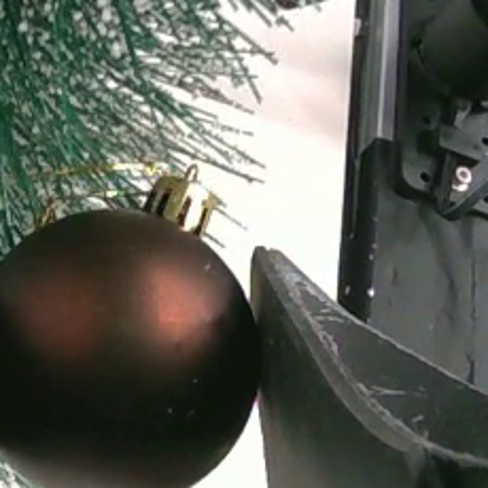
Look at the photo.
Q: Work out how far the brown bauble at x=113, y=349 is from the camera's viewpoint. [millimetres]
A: The estimated depth of the brown bauble at x=113, y=349 from the camera is 119 mm.
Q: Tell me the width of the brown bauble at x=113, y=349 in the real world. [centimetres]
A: For the brown bauble at x=113, y=349, the width is 4.5 cm.
